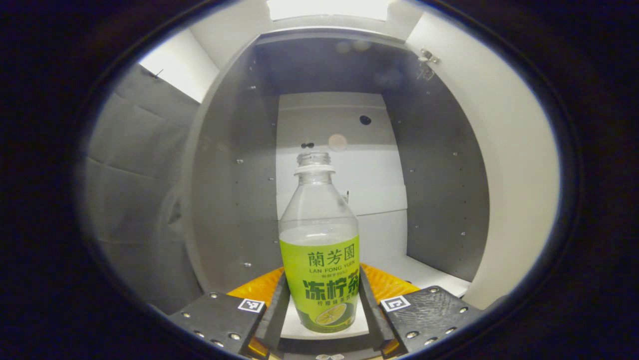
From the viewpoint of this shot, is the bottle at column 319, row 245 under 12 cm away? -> yes
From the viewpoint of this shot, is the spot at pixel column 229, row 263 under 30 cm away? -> yes
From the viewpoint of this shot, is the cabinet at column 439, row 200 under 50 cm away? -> yes
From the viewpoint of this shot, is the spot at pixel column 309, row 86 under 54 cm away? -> yes
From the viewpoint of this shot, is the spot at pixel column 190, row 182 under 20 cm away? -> yes
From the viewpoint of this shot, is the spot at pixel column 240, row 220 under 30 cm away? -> yes
